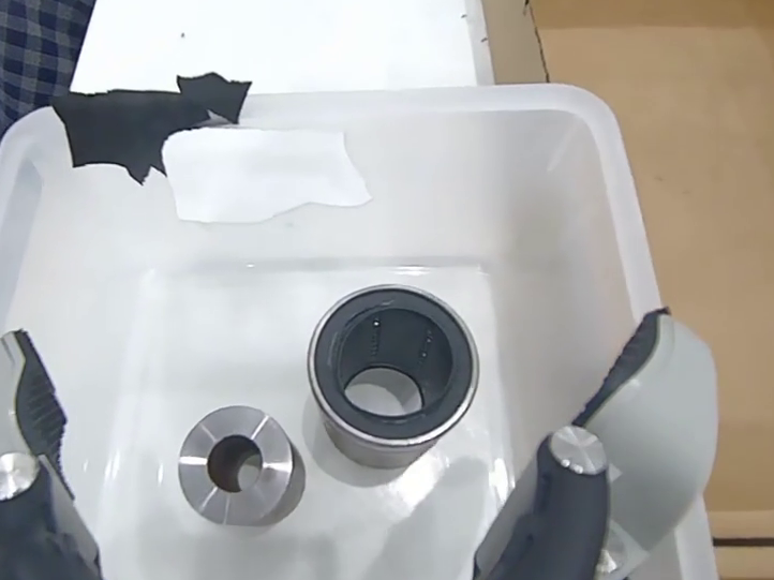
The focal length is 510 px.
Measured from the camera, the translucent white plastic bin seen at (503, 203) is 20.1 cm away.
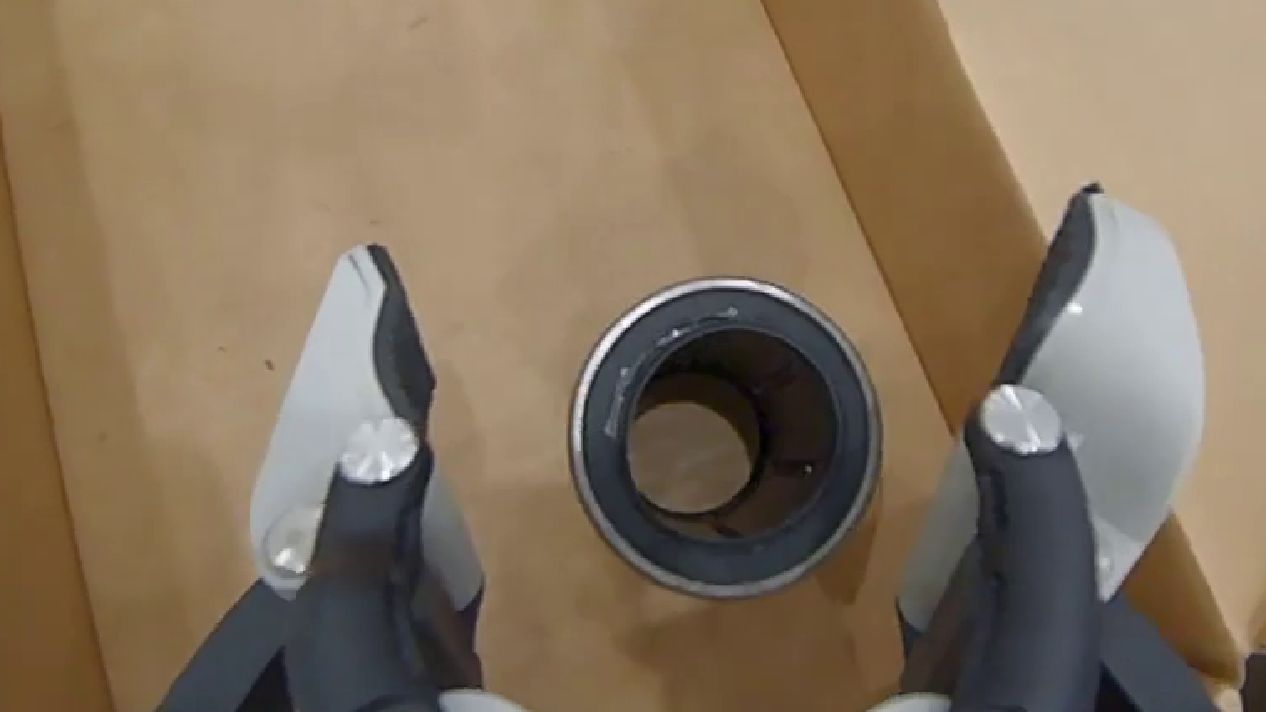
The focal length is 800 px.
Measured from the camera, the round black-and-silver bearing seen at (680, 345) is 13.9 cm away.
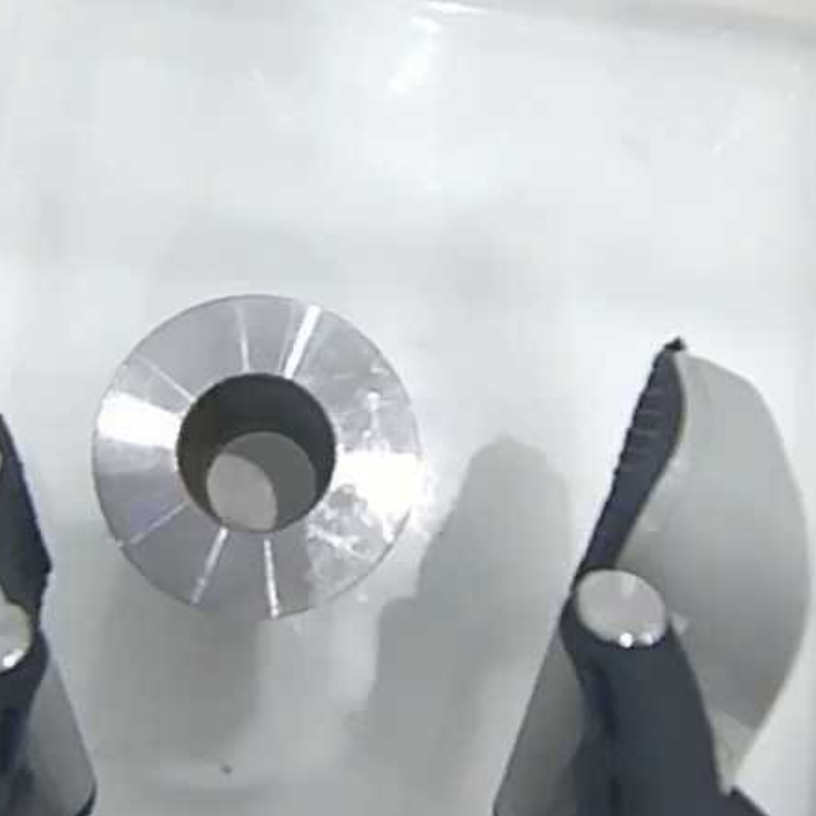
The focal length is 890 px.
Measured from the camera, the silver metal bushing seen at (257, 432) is 12.2 cm away.
